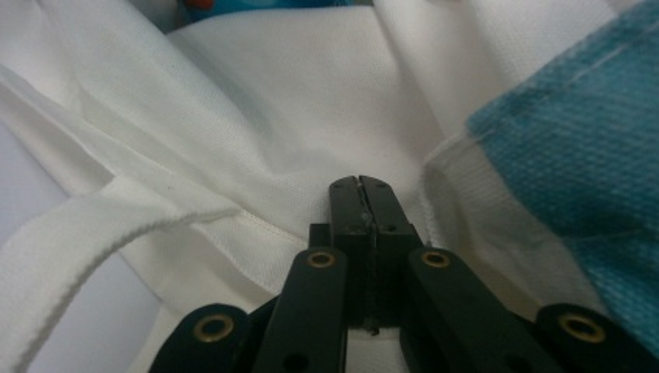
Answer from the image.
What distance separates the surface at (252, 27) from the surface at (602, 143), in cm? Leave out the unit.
13
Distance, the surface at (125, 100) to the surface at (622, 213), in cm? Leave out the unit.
14
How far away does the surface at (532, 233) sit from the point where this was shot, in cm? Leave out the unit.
8
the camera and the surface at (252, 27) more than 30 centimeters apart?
no
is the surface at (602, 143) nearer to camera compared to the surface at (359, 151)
yes
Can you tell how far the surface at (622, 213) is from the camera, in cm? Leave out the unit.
6
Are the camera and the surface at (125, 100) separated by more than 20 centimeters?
no
